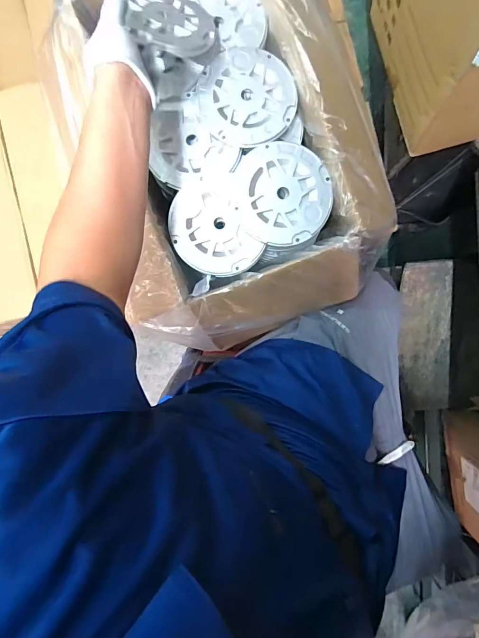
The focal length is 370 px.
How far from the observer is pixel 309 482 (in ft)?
1.169

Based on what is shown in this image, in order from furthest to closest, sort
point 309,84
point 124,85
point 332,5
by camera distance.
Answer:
point 332,5, point 309,84, point 124,85

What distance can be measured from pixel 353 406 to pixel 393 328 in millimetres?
154

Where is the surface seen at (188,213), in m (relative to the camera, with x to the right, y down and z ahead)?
(-0.070, -0.146, 0.514)

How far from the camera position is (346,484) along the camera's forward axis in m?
0.391

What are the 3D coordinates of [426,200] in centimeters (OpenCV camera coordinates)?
(46.5, -29.4, 92.7)

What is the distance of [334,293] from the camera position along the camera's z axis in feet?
1.832

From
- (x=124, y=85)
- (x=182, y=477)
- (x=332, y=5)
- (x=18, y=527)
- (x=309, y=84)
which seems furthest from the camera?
(x=332, y=5)

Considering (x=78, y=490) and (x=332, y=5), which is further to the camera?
(x=332, y=5)

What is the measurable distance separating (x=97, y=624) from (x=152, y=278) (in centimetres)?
40.8

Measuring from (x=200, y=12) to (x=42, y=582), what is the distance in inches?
24.94

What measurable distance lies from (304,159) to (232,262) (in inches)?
6.66

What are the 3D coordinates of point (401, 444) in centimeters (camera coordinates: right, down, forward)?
(25.7, 19.9, 59.1)

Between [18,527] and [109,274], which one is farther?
[109,274]

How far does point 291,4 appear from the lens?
47.1cm

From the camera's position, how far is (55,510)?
15.2 centimetres

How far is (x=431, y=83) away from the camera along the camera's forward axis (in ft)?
1.554

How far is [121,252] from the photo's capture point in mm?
389

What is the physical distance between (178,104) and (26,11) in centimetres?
75.6

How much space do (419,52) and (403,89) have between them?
82mm

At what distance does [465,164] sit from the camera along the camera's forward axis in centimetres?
67.7

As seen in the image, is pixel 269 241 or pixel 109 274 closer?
pixel 109 274

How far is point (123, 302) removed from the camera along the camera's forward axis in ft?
1.333
